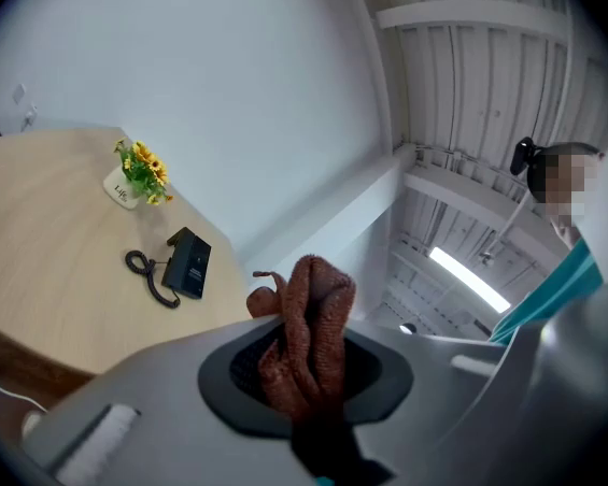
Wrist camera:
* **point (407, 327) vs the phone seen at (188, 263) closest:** the phone seen at (188, 263)
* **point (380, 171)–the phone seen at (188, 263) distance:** 5.5 ft
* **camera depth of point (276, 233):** 4.5 ft
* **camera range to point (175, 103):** 1.7 ft
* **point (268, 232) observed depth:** 4.3 ft
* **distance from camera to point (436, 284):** 8.3 ft
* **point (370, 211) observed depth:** 5.2 ft
